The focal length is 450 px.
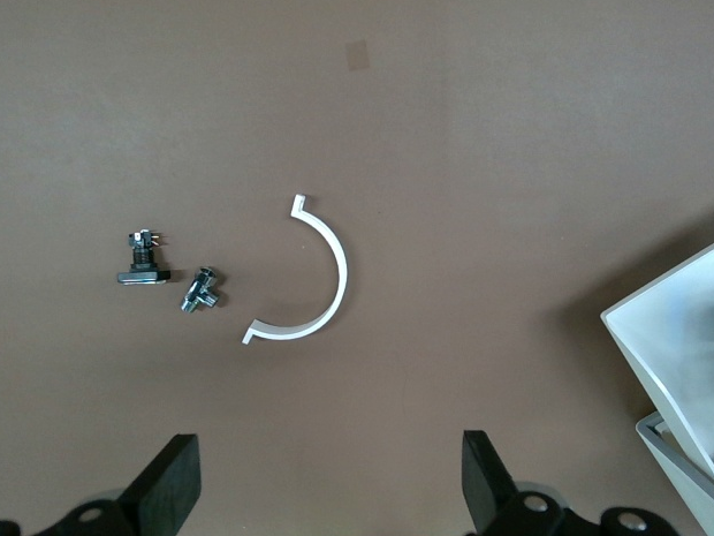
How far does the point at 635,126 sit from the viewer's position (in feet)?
1.622

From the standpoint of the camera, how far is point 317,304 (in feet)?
1.826

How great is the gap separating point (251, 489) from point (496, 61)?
2.053 feet

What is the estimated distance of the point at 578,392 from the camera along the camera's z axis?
22.02 inches

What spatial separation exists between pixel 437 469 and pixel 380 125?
17.66 inches

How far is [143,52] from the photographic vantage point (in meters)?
0.509

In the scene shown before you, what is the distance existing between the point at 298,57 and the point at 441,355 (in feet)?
1.284

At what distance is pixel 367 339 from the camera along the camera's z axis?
56.2 centimetres

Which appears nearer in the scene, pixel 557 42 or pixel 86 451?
pixel 557 42

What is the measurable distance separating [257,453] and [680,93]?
0.672 metres

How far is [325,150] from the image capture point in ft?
1.705

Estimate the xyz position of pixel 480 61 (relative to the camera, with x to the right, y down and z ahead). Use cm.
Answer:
(13.7, -22.7, 49.1)

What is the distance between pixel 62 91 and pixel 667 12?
0.679 metres

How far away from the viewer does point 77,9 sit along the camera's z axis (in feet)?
1.655

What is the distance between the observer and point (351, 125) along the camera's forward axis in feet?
1.681

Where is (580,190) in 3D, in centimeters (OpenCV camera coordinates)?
(25.9, -8.9, 51.2)

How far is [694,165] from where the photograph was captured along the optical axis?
1.637ft

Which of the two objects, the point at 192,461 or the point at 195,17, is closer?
the point at 192,461

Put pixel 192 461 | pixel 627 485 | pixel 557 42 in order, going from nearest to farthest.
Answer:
pixel 192 461 → pixel 557 42 → pixel 627 485

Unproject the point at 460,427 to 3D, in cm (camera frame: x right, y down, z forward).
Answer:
(13.5, 20.8, 57.8)

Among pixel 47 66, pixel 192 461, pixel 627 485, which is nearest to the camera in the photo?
pixel 192 461

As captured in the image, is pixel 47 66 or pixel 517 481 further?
pixel 517 481

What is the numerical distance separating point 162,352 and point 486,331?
41.6cm
